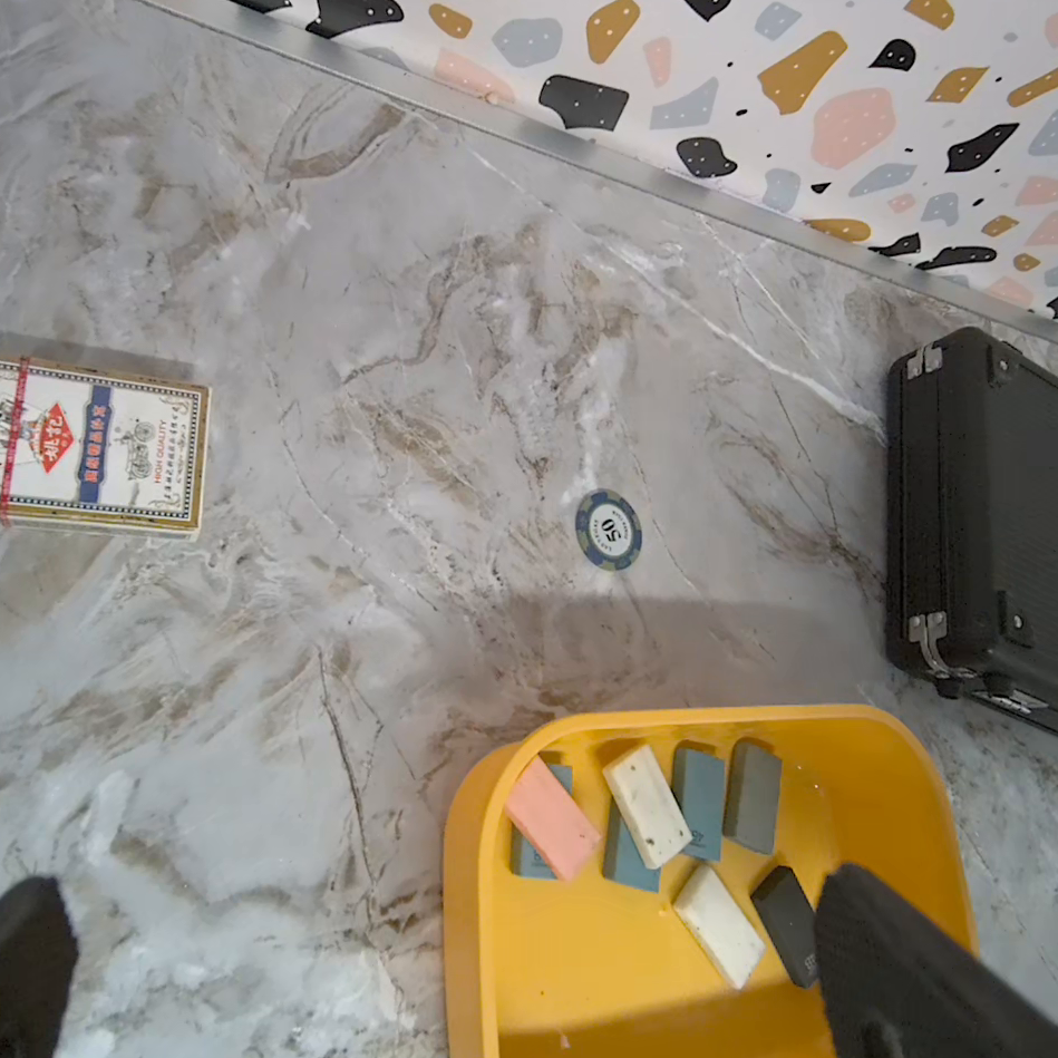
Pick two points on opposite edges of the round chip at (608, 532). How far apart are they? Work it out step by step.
Real size: about 4.0 cm
Edges: (594, 492), (622, 569)
Size in the image = sqrt((622 - 594)^2 + (569 - 492)^2) = 82 px
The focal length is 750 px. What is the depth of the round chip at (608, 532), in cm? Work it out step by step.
Distance from the camera = focal length * real size / size in the image = 750 * 4.0 / 82 = 36.6 cm
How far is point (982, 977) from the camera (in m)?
0.072
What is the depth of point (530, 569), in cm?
37.2
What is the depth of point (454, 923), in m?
0.286
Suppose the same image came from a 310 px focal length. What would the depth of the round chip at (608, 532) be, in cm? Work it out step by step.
Distance from the camera = focal length * real size / size in the image = 310 * 4.0 / 82 = 15.1 cm
